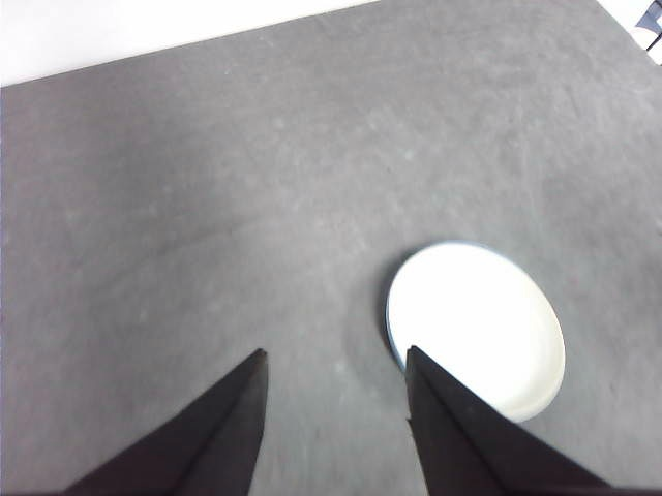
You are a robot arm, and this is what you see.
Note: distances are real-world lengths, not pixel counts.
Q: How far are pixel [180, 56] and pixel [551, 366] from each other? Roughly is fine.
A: About 606 millimeters
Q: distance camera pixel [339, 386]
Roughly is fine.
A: About 484 millimeters
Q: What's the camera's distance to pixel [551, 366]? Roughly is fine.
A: About 516 millimeters
